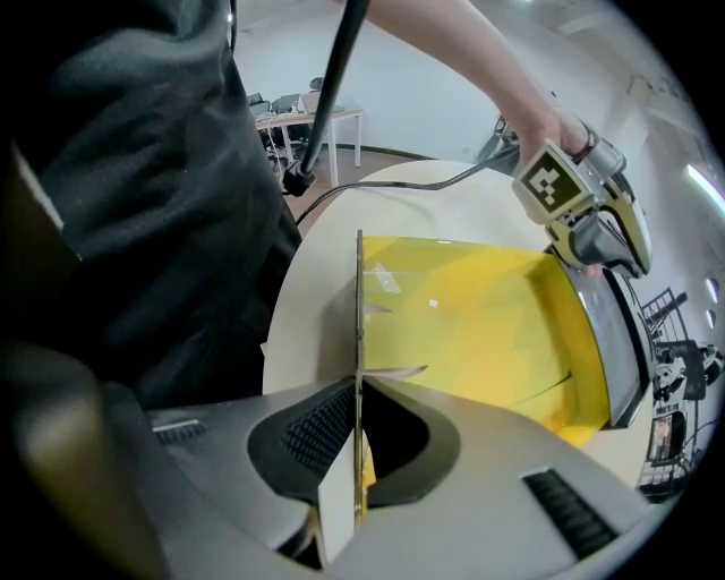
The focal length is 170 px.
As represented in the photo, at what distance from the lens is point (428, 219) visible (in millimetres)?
233

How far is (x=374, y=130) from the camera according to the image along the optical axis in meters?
2.273

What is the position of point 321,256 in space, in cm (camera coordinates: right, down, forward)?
(-4.6, -3.5, 19.0)

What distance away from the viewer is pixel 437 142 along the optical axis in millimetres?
2054

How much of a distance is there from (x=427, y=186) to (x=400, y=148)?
308.5 centimetres

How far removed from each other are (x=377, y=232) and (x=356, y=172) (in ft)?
7.804

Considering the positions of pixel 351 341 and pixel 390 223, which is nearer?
pixel 351 341

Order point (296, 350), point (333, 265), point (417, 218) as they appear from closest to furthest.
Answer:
point (296, 350)
point (333, 265)
point (417, 218)

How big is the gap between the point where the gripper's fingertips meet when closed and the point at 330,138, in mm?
1903

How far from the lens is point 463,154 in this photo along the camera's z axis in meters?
2.035

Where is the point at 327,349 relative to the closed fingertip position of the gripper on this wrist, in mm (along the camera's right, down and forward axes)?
(-22, 0, 33)

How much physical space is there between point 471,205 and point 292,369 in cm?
36.7

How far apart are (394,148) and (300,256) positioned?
10.857 feet

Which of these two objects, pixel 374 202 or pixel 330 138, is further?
pixel 330 138

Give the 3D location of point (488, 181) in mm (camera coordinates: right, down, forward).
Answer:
(335, -278, 345)

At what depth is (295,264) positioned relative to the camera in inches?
7.23

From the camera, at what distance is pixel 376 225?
22.0 cm

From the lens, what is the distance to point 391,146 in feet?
7.959

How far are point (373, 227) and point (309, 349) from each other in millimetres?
167

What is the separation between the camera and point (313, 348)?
0.139 m

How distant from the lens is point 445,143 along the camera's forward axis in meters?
2.017

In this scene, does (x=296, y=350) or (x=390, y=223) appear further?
(x=390, y=223)

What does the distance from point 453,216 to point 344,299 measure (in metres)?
0.219

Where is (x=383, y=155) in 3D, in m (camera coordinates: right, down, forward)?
(0.376, -2.269, 2.503)

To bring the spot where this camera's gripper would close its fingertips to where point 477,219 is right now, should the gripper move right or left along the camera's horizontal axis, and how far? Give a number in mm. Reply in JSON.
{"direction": "right", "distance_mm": 201}

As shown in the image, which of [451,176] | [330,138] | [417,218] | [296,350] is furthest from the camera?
[330,138]
